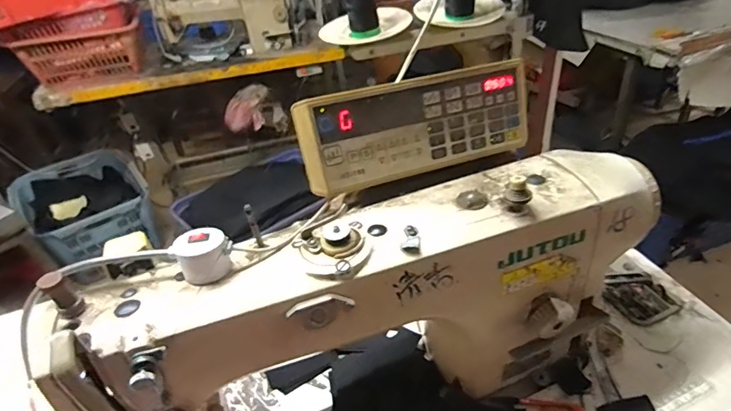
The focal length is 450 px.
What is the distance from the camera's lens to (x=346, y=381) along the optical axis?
0.510 metres

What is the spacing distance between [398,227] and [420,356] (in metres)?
0.222

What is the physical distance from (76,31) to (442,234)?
1439mm

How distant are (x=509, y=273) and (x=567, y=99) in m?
1.986

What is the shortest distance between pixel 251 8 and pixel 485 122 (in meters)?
1.343

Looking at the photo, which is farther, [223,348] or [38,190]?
[38,190]

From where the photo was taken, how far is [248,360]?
349 mm

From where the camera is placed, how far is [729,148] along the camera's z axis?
1473mm

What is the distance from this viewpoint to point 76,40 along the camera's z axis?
1403mm

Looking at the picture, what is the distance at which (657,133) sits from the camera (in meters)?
1.564

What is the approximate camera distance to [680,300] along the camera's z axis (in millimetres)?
550

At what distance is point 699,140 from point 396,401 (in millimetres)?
1503

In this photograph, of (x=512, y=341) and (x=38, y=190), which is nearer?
(x=512, y=341)

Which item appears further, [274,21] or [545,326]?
[274,21]

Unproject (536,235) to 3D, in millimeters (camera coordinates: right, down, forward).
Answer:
(151, 26, 379)

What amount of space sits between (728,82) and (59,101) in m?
2.098

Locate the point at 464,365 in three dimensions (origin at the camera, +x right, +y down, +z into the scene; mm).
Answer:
(106, 169, 456)

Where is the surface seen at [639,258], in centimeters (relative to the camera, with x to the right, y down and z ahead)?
(41.2, 7.9, 63.0)

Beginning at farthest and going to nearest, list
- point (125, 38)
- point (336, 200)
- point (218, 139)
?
1. point (218, 139)
2. point (125, 38)
3. point (336, 200)

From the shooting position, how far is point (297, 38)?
1.647m

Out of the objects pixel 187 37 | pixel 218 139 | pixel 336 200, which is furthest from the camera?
pixel 218 139

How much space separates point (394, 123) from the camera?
407 millimetres

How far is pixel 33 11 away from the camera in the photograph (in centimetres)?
133.5
